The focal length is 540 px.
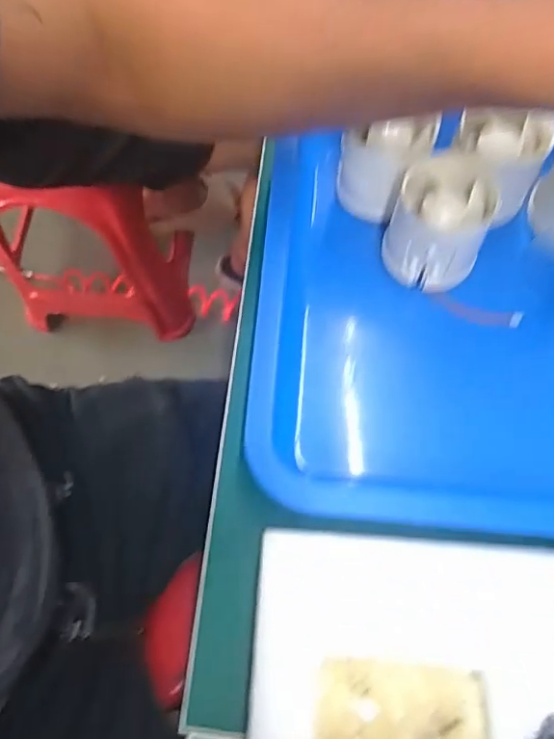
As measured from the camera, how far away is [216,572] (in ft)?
0.89

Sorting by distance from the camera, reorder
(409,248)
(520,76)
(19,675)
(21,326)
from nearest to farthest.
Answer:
(520,76) < (409,248) < (19,675) < (21,326)

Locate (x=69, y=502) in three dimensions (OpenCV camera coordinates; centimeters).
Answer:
(-16.6, 10.7, 42.3)

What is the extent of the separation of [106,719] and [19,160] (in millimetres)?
621

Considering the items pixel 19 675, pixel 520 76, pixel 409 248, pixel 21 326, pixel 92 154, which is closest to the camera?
pixel 520 76

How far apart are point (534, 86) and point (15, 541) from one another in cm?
39.2

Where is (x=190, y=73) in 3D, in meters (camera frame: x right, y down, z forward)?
(-0.040, -0.135, 0.251)

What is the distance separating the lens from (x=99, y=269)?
1.15 m

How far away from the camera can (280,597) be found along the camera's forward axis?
24.2 centimetres

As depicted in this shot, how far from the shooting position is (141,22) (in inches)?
9.50

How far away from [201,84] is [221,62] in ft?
0.05

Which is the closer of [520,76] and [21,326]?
[520,76]

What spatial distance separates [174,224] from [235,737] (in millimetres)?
943

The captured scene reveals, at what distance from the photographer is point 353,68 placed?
0.24m

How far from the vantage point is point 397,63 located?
23.1 centimetres

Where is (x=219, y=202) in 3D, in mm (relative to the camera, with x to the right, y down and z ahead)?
(-116, -329, 1077)

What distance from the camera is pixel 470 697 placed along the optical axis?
0.23 meters

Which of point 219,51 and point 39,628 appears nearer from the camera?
point 219,51

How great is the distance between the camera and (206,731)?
0.804 ft

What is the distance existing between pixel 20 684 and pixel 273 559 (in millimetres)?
279

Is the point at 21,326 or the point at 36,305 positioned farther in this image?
the point at 21,326

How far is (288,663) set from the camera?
23.2cm

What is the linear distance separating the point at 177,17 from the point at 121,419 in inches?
12.07
